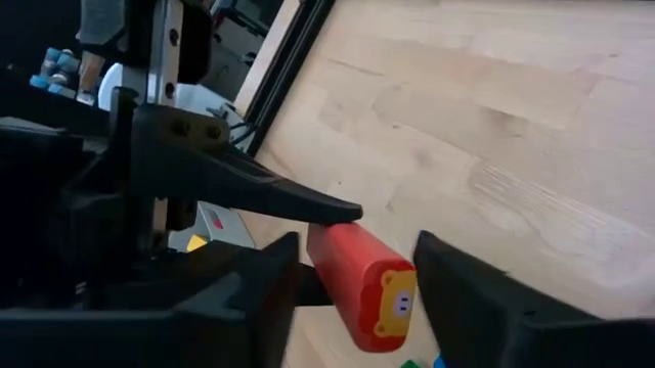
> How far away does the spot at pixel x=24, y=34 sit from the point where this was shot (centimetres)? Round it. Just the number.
291
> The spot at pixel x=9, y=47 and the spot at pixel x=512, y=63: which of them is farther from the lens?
spot at pixel x=9, y=47
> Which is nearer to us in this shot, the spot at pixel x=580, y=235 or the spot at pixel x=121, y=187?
spot at pixel x=121, y=187
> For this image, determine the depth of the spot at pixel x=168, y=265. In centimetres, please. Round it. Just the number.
13
